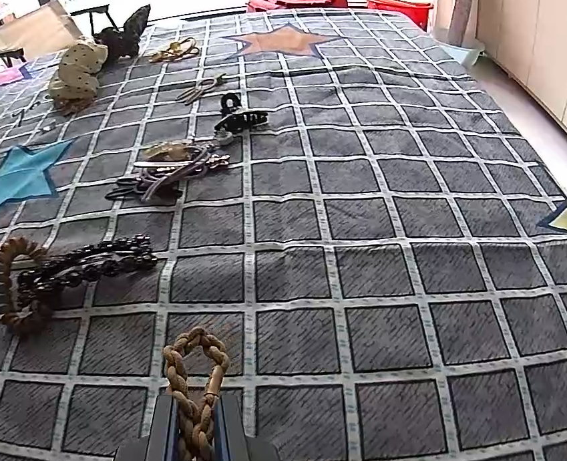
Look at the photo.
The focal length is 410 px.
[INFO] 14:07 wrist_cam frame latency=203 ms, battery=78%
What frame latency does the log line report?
203 ms
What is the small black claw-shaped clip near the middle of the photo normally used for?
It is normally used for holding hair in place.
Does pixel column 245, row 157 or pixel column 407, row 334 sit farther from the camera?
Pixel column 245, row 157 sits farther back.
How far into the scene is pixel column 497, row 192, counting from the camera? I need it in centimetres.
I'd estimate 25.7 cm.
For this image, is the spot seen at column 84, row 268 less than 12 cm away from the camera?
No
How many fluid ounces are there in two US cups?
Two US cups hold 16 US fluid ounces.
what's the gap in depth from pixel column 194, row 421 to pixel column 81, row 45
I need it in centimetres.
About 26.7 cm further away.
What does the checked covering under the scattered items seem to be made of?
Woven or printed fabric
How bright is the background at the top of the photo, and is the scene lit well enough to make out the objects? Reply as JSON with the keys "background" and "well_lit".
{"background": "very bright", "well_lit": true}
